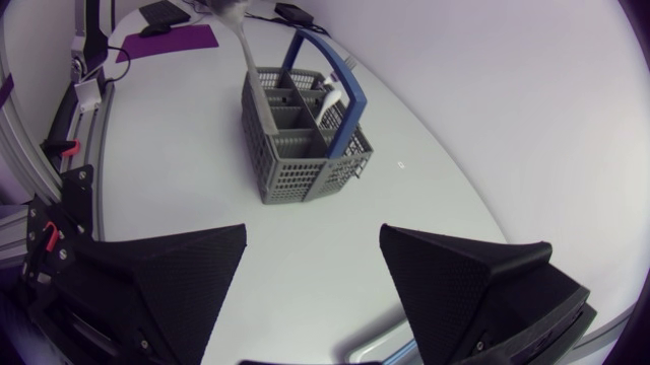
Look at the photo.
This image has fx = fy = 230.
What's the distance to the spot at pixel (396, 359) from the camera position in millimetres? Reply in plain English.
The spot at pixel (396, 359) sits 247 mm from the camera.
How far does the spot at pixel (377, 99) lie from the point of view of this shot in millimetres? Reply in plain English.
Relative to the camera, the spot at pixel (377, 99) sits at a depth of 705 mm.
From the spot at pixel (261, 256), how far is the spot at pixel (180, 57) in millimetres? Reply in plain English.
In the real scene, the spot at pixel (261, 256) and the spot at pixel (180, 57) are separated by 594 mm, point to point.
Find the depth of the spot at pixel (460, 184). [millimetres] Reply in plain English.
The spot at pixel (460, 184) appears at a camera distance of 590 mm.
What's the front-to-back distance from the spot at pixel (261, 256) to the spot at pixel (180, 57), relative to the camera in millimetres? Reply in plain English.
The distance from the camera to the spot at pixel (180, 57) minus the distance to the spot at pixel (261, 256) comes out to 224 mm.
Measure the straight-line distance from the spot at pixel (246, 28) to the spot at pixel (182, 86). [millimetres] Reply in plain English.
Going straight from the spot at pixel (246, 28) to the spot at pixel (182, 86) covers 491 mm.
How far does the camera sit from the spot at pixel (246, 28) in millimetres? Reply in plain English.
The spot at pixel (246, 28) appears at a camera distance of 774 mm.
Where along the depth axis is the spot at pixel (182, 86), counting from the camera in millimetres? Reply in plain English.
Looking through the camera, the spot at pixel (182, 86) is about 456 mm away.
